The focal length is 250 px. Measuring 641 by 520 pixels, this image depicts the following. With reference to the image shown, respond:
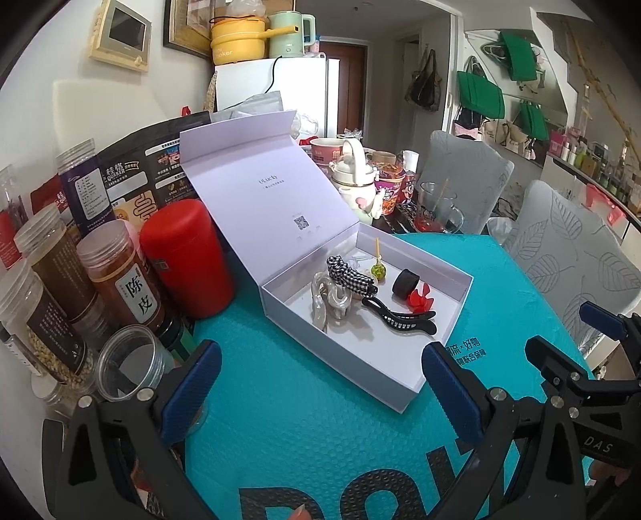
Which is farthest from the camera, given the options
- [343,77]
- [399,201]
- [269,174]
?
[343,77]

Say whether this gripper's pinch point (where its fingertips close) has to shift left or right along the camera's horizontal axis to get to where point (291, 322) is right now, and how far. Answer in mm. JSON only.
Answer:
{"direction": "left", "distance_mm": 33}

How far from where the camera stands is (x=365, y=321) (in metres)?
0.331

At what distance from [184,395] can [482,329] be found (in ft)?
1.285

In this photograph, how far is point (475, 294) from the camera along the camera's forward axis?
0.369 meters

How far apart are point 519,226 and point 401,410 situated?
1.929 ft

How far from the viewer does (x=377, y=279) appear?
0.387m

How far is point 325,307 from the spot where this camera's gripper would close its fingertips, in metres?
0.184

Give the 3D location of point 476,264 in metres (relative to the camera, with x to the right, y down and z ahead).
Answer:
(0.315, -0.013, 0.421)

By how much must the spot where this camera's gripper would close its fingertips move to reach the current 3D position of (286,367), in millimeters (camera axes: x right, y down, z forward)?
(-39, 82, 148)

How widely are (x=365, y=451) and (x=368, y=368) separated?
9.4cm

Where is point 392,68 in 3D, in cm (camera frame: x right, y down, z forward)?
(94.1, -258.5, 224.1)

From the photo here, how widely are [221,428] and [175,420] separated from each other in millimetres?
206

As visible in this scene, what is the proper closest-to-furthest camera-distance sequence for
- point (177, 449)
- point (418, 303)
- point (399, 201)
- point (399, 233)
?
point (177, 449), point (418, 303), point (399, 233), point (399, 201)

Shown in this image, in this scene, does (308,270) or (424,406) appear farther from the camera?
(308,270)

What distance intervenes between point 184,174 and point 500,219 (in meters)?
2.005

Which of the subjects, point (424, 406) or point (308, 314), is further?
point (308, 314)

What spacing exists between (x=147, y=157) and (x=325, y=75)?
0.861 m

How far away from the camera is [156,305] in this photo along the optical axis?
0.222 m

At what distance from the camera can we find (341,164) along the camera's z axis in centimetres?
41.7

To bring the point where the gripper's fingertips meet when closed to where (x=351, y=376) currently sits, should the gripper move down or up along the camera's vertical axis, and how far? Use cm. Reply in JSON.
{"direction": "down", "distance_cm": 8.5}

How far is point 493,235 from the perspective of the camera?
4.727 ft

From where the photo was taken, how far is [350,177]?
1.346 ft

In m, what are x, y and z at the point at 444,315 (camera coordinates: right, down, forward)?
(0.190, 0.068, 0.336)

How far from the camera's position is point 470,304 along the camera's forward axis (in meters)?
0.353

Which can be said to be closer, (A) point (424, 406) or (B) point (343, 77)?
(A) point (424, 406)

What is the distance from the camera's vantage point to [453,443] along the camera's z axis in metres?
0.194
